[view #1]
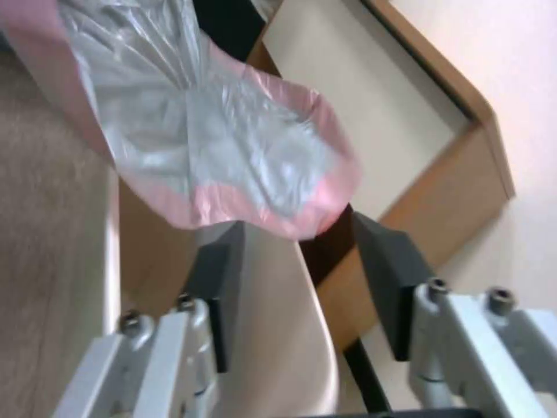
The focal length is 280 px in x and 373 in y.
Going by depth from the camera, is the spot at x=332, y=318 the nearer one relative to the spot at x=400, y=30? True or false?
false
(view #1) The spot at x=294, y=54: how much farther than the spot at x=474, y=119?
about 19.2 centimetres
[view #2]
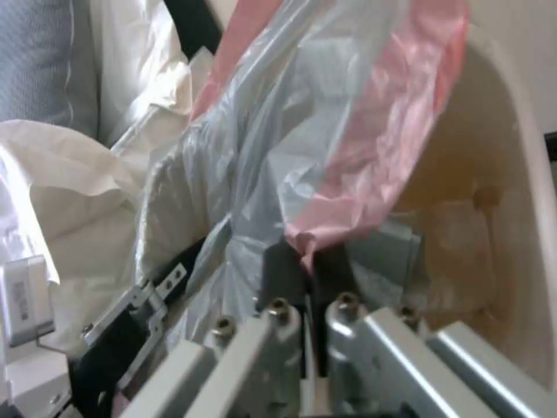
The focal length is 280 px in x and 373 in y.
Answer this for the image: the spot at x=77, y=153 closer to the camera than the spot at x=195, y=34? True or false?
true
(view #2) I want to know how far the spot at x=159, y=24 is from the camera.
about 62.9 centimetres
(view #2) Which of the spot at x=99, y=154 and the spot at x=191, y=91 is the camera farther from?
the spot at x=191, y=91
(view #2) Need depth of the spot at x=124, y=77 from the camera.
about 62.1 centimetres
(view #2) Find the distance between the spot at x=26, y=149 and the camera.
about 32.6 centimetres
